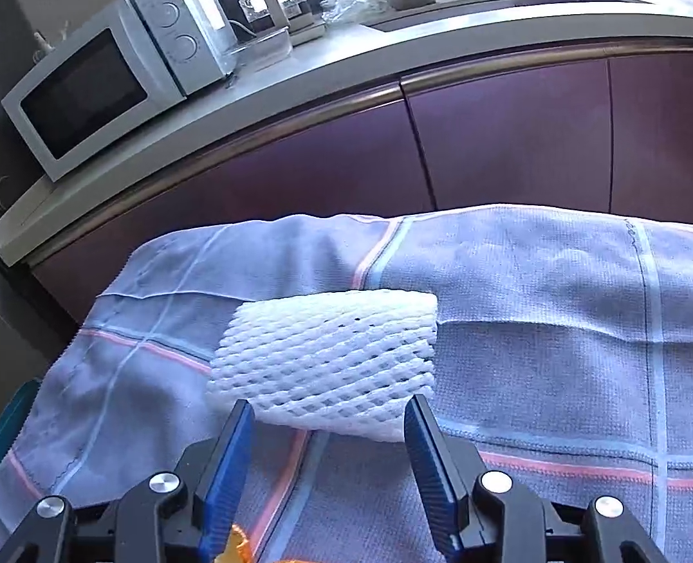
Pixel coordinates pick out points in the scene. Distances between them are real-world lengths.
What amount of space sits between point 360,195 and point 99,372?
426 mm

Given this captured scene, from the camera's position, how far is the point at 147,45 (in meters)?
0.540

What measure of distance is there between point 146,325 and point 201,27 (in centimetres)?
56.9

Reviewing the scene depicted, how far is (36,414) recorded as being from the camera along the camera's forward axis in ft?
0.886

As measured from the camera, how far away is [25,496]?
0.198 metres

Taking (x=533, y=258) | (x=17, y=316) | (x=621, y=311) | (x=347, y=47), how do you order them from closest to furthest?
(x=621, y=311) → (x=533, y=258) → (x=347, y=47) → (x=17, y=316)

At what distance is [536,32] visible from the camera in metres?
0.423

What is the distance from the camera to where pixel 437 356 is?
0.645 feet

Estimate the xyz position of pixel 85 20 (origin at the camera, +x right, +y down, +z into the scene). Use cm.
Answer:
(-66.5, -70.6, 69.7)

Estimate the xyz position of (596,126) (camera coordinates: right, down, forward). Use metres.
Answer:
(0.405, -0.258, 0.511)

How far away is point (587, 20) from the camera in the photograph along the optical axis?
1.326 feet

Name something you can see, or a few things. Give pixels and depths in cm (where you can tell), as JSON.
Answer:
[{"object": "foam net", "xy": [325, 356]}, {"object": "table run purple cabinets", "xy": [518, 137], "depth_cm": 52.6}, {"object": "microwave", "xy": [100, 85], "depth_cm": 57.6}, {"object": "teal bin", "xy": [4, 433], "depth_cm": 38.6}]

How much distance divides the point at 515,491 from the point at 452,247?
18.2 centimetres

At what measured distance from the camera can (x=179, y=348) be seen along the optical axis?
0.260m

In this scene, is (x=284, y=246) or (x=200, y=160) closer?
(x=284, y=246)

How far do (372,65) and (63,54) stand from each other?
587 mm

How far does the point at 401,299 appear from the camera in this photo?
19.6cm

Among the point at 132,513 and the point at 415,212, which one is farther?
the point at 415,212
